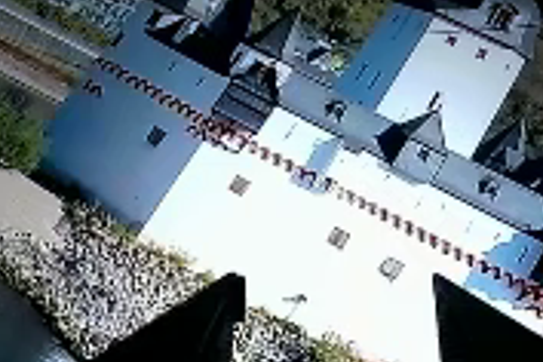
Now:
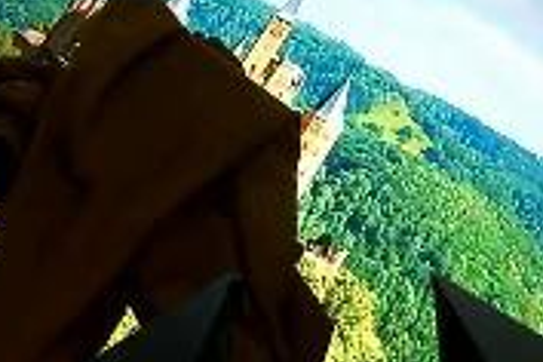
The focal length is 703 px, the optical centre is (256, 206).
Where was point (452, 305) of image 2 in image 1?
on the gripper
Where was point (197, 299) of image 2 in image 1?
on the gripper
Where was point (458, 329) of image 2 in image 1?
on the gripper
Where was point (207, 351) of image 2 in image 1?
on the gripper
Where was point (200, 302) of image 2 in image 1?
on the gripper
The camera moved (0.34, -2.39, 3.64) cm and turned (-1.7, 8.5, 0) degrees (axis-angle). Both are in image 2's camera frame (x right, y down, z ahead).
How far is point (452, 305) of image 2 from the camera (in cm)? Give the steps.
Match in image 1: it moves with the camera, so can't triangulate
Depth ~ 14.5 cm
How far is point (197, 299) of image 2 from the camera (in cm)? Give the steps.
Match in image 1: it moves with the camera, so can't triangulate
Depth ~ 14.7 cm
